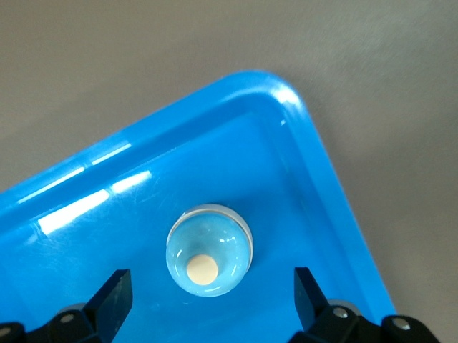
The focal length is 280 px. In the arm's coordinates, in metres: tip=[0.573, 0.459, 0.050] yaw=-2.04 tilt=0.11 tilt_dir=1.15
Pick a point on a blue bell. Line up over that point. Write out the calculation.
Blue bell: at (209, 258)
Spot straight below the gripper: (214, 265)
Gap right in the picture ≈ -0.004 m
Gap up in the picture ≈ 0.005 m
Picture right, in the arm's axes = (cos(yaw), sin(yaw)) = (cos(-2.04), sin(-2.04)) = (-0.452, -0.892)
Picture up, in the arm's axes = (-sin(yaw), cos(yaw)) = (0.892, -0.452)
Move = gap right × picture right + gap up × picture up = -0.004 × (-0.452, -0.892) + 0.005 × (0.892, -0.452) = (0.006, 0.001) m
New position = tip + move = (0.573, 0.459) + (0.006, 0.001) = (0.579, 0.460) m
Length of the move = √(0.006² + 0.001²) = 0.006 m
Lined up before the move (within 0.02 m)? 0.006 < 0.02, so yes
